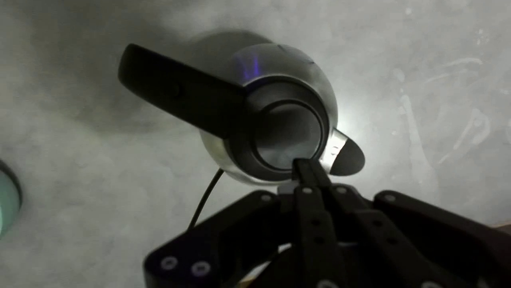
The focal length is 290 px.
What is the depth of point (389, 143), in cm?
44.9
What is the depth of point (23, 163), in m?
0.460
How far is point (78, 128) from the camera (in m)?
0.447
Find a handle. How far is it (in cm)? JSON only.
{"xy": [203, 99], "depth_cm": 20.7}
